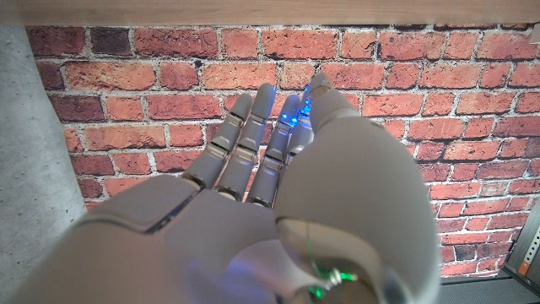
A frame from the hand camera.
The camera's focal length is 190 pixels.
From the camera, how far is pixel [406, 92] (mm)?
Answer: 528
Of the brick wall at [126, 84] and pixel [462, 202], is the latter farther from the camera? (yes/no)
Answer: Yes
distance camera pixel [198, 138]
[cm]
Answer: 51.4
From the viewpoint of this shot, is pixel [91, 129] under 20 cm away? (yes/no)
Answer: No
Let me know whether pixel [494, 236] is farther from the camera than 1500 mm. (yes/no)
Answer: No
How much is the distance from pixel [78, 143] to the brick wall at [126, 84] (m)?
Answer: 0.201
